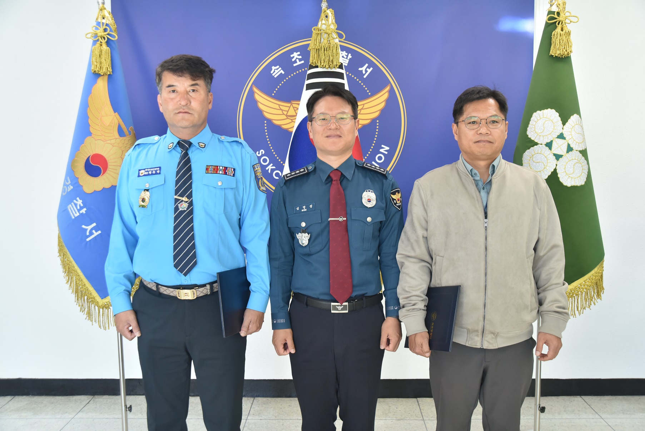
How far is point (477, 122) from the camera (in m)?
2.176
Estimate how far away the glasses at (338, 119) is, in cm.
224.9
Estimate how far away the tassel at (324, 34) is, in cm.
291.5
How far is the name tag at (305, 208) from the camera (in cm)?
223.1
